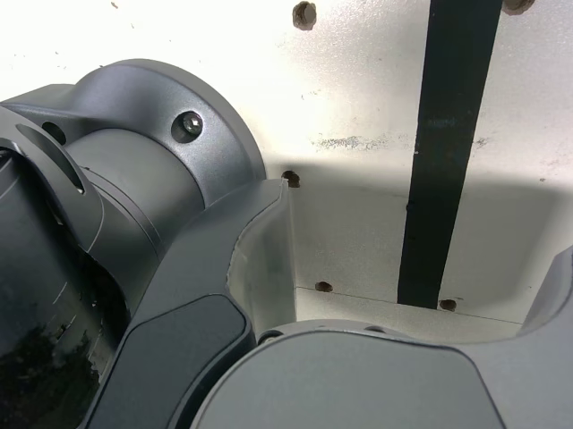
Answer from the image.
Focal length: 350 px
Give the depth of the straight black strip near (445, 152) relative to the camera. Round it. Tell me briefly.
The camera is separated from the straight black strip near (445, 152) by 5 in.
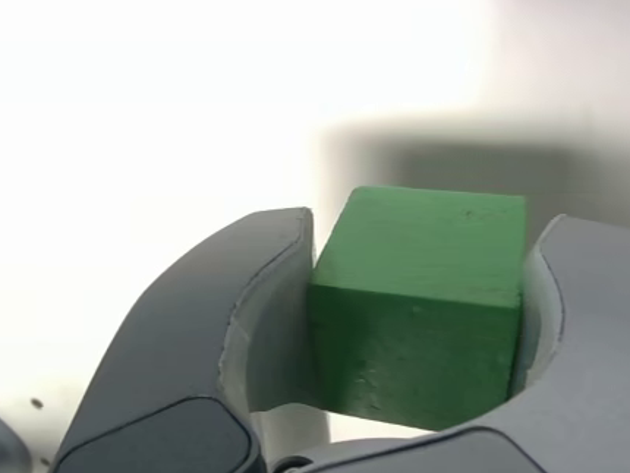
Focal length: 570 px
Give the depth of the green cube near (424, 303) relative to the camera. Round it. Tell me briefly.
The camera is separated from the green cube near (424, 303) by 4 in.
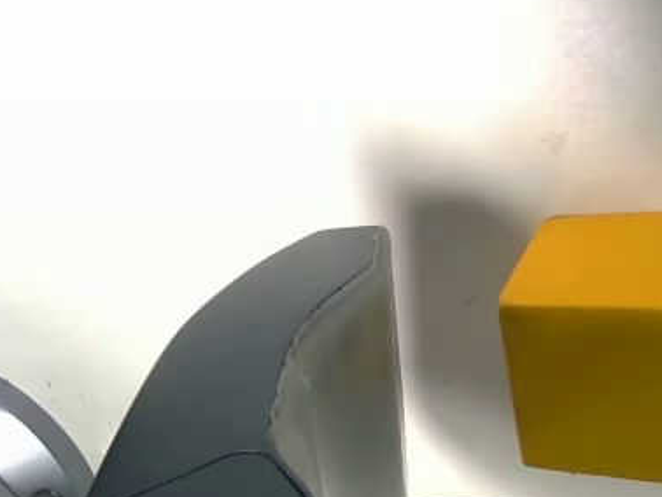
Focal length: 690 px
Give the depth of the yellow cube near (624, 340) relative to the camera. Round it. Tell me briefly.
The camera is separated from the yellow cube near (624, 340) by 4 in.
